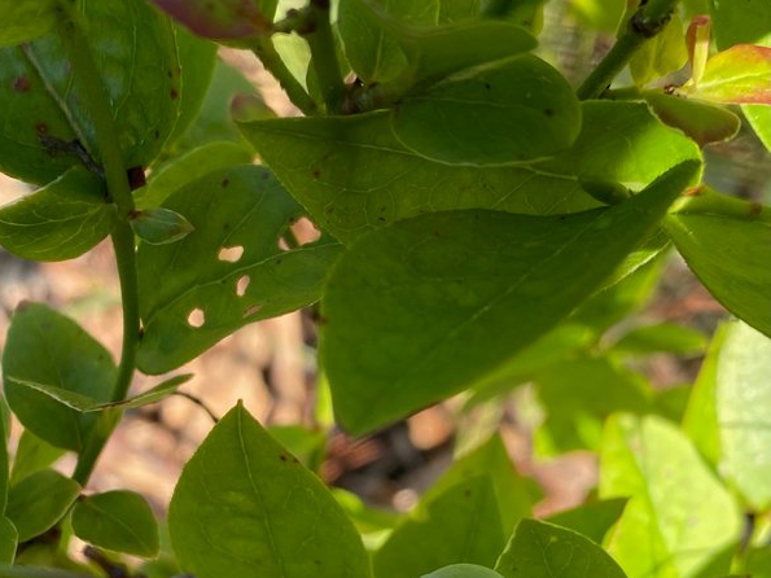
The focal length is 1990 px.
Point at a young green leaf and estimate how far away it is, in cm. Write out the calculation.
Position in the image: (464, 294)
Edge pixels: (325, 366), (690, 174)
Apparent size = √((690 − 325)² + (366 − 174)²) = 412 px
True size ≈ 2.1 cm
Depth = focal length × true size ÷ apparent size = 1990 × 2.1 ÷ 412 = 10.1 cm
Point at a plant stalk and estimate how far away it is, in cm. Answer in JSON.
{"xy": [645, 22], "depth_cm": 11.8}
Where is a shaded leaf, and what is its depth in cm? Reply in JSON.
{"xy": [270, 546], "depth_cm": 13.0}
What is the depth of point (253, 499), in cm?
12.9
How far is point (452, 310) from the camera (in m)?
0.103
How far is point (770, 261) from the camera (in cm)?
11.5
